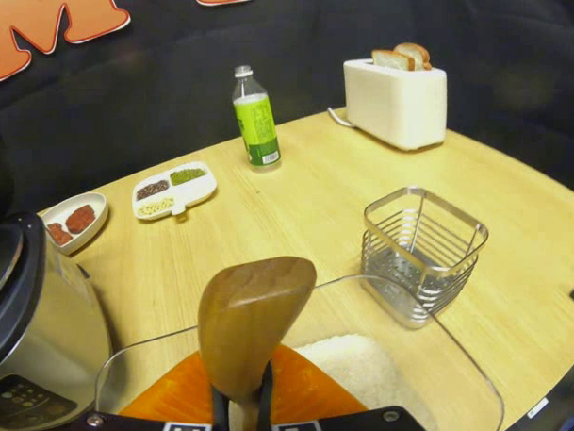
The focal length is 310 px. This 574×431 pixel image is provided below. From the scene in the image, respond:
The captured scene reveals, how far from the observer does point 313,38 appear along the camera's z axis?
2.134 ft

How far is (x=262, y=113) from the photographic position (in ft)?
1.54

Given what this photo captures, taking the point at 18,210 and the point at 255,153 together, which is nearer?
the point at 255,153

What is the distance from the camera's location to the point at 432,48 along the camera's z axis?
2.379 feet

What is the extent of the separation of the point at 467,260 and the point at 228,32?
2.250 feet

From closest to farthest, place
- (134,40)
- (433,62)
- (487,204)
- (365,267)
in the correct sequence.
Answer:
(365,267), (487,204), (134,40), (433,62)

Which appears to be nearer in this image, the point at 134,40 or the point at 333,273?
the point at 333,273

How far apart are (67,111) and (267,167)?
0.49 m

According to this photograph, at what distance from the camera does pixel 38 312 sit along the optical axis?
0.14 m

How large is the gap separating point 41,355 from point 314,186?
432 mm

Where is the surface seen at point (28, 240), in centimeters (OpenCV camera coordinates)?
(-21.4, 2.7, 18.3)

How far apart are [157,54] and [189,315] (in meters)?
0.61

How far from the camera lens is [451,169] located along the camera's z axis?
451mm

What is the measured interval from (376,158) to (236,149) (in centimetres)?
31.3

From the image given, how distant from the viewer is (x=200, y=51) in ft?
1.88

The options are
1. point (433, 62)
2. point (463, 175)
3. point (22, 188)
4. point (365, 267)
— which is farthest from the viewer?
point (433, 62)

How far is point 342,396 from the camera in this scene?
89 millimetres

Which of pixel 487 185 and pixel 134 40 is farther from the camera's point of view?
pixel 134 40

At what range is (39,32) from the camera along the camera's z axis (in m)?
0.36

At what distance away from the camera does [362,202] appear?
42.0 centimetres

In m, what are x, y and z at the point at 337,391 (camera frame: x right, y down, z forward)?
(0.022, 0.073, 0.092)

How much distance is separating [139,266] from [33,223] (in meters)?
0.19

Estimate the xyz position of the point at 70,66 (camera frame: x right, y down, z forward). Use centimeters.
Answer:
(-46.0, -37.7, 45.4)
